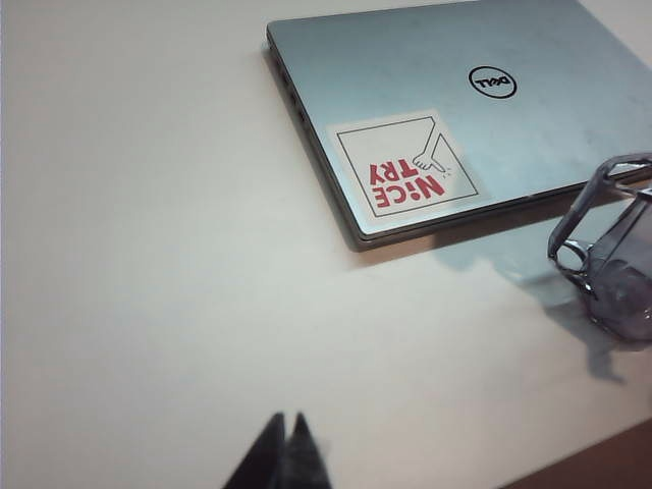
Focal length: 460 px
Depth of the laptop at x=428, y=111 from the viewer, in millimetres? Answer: Roughly 354 millimetres from the viewpoint.
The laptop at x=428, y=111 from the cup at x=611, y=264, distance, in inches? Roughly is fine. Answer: It's about 7 inches.
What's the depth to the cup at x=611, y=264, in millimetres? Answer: Depth: 266 millimetres.
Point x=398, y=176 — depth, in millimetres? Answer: It's roughly 315 millimetres from the lens.
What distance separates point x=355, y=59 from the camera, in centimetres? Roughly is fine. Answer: It's 38 centimetres away.
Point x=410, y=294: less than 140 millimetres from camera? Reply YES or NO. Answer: NO
